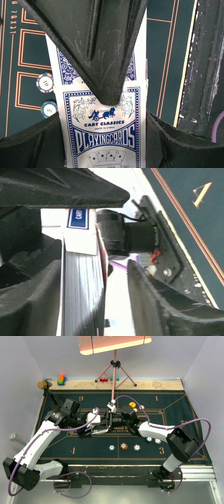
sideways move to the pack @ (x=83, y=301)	5 mm to the left
